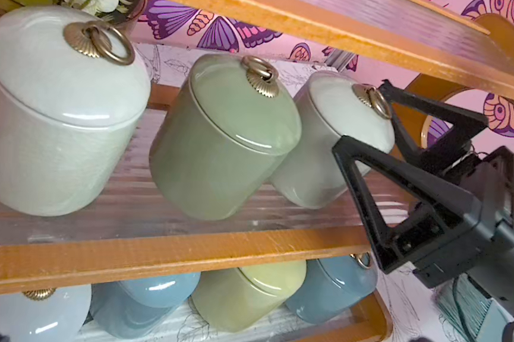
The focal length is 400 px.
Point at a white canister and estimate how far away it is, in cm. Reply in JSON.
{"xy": [341, 108], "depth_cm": 26.9}
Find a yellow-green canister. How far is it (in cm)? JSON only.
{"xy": [242, 294], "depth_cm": 33.1}
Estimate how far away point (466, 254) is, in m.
0.22
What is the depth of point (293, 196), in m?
0.30
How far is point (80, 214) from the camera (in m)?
0.22
